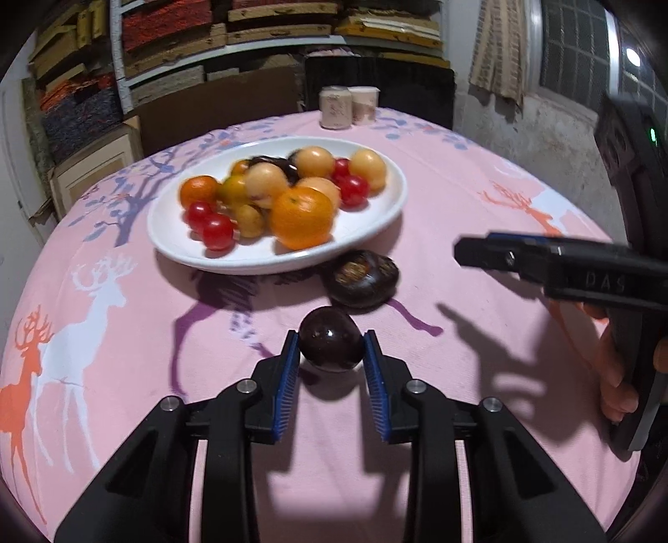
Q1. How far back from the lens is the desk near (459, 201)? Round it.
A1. 26 cm.

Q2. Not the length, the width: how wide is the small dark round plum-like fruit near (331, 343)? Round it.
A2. 3 cm.

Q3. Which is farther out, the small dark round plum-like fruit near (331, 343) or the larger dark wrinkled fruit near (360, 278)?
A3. The larger dark wrinkled fruit.

